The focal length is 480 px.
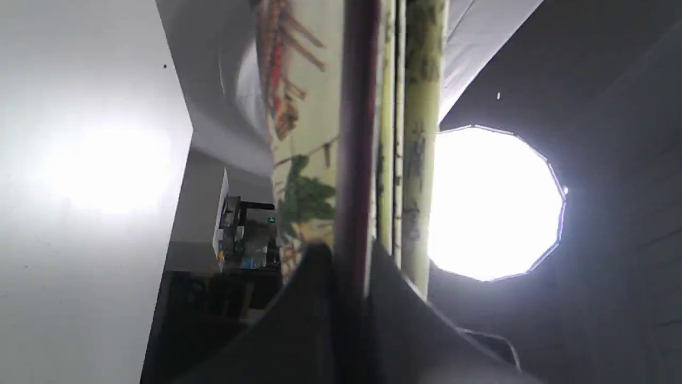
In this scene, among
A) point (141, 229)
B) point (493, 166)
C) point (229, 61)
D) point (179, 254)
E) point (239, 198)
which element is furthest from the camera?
point (493, 166)

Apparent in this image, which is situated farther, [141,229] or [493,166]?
[493,166]

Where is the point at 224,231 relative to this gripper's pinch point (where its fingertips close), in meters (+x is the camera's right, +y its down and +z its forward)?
(-0.540, 0.297, 2.201)

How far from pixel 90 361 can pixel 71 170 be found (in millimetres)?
169

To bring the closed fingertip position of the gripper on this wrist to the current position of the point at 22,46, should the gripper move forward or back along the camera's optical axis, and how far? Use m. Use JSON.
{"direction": "forward", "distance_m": 0.135}

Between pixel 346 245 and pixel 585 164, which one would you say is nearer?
pixel 346 245

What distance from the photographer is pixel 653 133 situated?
337.0 centimetres

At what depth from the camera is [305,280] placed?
0.10 m

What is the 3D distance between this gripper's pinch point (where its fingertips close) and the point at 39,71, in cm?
24.4

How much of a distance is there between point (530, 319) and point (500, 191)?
2115 mm

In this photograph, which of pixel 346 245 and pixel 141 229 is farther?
pixel 141 229

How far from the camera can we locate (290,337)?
75 millimetres

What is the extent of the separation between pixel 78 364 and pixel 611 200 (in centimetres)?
400.7

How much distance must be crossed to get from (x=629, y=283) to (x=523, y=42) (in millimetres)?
1937

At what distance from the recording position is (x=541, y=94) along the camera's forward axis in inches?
146.75

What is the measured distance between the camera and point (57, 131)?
30.3cm

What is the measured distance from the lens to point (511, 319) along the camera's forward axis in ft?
14.97

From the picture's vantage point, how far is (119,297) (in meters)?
0.44

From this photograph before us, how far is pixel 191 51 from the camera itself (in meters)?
1.51

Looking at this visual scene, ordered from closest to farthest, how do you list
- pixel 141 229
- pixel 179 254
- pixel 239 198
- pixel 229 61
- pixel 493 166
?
1. pixel 141 229
2. pixel 229 61
3. pixel 179 254
4. pixel 239 198
5. pixel 493 166

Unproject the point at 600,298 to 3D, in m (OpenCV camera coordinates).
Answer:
(2.069, 1.047, 3.775)

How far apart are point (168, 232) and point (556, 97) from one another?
144.67 inches

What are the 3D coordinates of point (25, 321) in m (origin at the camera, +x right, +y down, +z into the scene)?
(-0.182, 0.093, 0.284)

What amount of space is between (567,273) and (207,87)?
11.862 ft

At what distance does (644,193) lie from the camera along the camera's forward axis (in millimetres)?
3483

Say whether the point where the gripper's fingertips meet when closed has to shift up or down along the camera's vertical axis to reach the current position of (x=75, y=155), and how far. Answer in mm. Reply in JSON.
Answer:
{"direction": "up", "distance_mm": 35}

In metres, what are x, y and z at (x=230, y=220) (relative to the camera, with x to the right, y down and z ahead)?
(-0.529, 0.282, 2.421)
